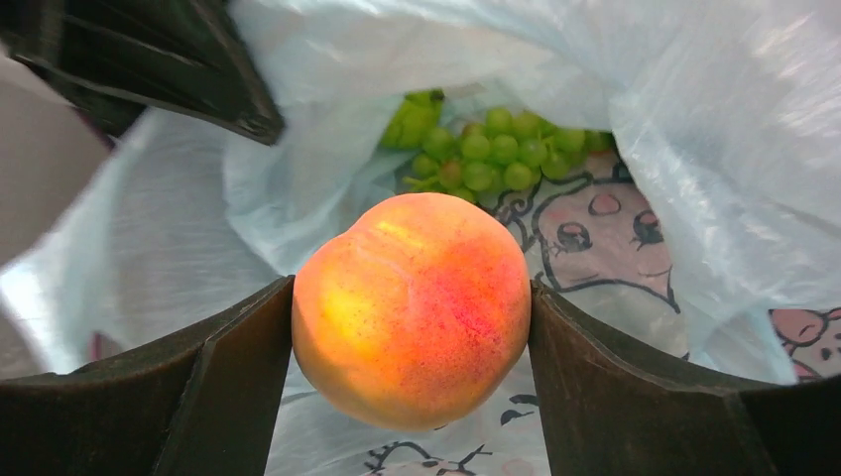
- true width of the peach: 7.2 centimeters
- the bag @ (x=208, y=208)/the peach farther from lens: the bag
